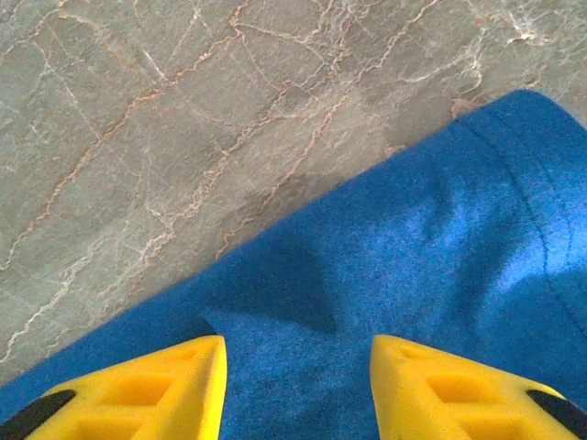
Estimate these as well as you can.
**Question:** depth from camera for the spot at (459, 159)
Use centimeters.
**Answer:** 9.7 cm

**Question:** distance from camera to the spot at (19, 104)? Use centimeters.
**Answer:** 10.2 cm

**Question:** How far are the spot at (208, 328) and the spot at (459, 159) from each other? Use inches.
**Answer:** 3.3 in

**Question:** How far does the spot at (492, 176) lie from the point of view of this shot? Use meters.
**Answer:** 0.096 m

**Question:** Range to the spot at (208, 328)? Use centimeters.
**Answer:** 10.0 cm

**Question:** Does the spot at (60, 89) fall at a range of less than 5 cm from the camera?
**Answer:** no

